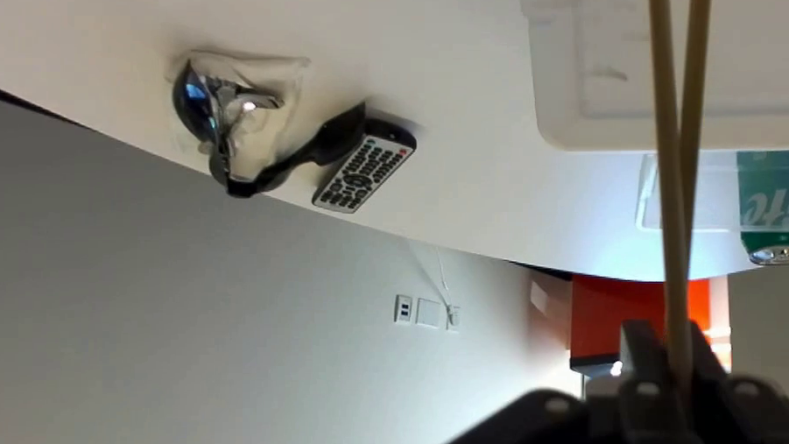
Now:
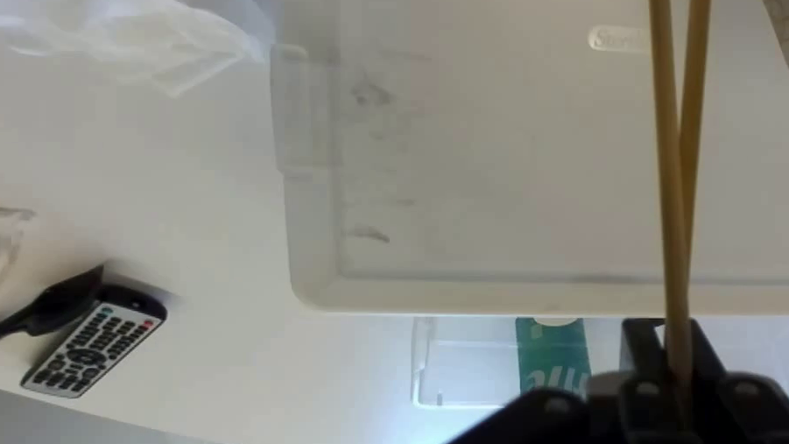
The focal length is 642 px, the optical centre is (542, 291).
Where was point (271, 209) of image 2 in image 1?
[503, 42]
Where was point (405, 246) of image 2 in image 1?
[642, 84]
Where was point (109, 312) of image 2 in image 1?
[373, 143]
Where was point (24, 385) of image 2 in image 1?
[314, 203]
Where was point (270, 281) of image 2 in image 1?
[500, 110]
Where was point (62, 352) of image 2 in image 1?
[339, 177]
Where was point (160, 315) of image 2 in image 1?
[411, 145]
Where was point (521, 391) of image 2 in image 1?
[741, 214]
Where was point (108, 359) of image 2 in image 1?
[373, 182]
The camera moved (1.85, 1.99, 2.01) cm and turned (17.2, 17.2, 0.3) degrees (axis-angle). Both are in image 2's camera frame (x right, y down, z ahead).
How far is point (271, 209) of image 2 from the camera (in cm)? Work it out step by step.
Match in image 1: (503, 42)
Lens distortion: small
With the camera's turn undone = (503, 42) rotated by (-17.2, -17.2, -0.3) degrees = (307, 239)
Disparity in x = 307 - 271 = 36 px
Pixels from centre = 307 - 542 = -235 px
Depth = (focal length * move right - pixels from centre * move ahead) / disparity = (642 * 1.85 - (-235) * 2.01) / 36 = (1187.7 - (-472.35)) / 36 = 1660.05 / 36 = 46.1 cm
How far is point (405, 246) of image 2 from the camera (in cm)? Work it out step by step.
Match in image 1: (642, 84)
Lens distortion: small
With the camera's turn undone = (642, 84) rotated by (-17.2, -17.2, -0.3) degrees = (446, 285)
Disparity in x = 446 - 405 = 41 px
Pixels from centre = 446 - 542 = -96 px
Depth = (focal length * move right - pixels from centre * move ahead) / disparity = (642 * 1.85 - (-96) * 2.01) / 41 = (1187.7 - (-192.96)) / 41 = 1380.66 / 41 = 33.7 cm
